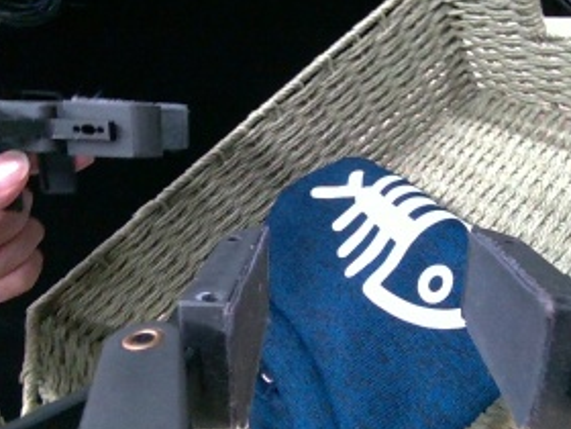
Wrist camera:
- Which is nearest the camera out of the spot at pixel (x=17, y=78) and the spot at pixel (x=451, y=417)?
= spot at pixel (x=451, y=417)
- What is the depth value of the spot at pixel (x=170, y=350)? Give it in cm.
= 6.9
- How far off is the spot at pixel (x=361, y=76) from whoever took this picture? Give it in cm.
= 33.9
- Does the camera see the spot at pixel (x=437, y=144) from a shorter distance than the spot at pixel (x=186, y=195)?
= nope
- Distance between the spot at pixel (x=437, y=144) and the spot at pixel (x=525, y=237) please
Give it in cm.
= 13.0
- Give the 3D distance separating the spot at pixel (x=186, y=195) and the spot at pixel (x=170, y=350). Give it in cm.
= 25.4
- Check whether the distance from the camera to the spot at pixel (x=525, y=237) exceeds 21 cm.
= yep
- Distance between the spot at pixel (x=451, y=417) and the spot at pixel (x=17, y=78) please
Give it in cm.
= 90.2
